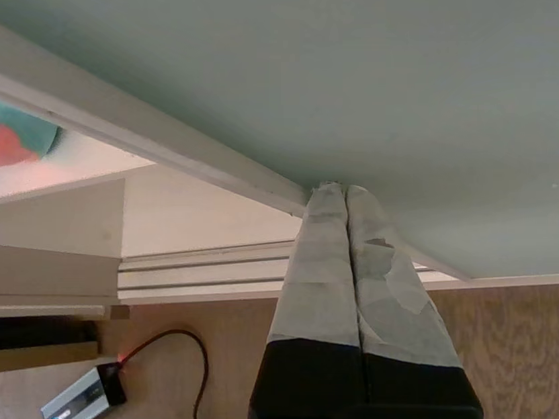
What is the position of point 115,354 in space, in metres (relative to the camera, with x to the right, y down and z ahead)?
(-0.406, 0.362, 1.095)

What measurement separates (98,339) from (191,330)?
297mm

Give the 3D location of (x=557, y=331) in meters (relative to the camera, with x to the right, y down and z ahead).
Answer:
(0.464, 0.203, 0.687)

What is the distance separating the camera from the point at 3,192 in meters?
0.480

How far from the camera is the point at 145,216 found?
1028 mm

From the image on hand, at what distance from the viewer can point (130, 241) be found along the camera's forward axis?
103.4 centimetres

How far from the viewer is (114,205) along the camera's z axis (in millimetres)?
1028

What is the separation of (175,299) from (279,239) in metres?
0.295

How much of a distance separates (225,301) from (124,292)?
0.243m

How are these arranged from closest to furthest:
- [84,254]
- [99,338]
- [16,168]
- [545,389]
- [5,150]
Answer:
[5,150]
[16,168]
[545,389]
[84,254]
[99,338]

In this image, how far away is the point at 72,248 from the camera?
926mm

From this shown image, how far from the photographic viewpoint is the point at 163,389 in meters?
1.005

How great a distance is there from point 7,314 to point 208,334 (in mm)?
404

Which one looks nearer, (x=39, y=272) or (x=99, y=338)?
(x=39, y=272)

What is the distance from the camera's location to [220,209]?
93.4 cm

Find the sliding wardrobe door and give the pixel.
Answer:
(474, 97)

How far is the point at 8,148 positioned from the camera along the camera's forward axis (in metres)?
0.389

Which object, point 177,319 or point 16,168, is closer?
point 16,168
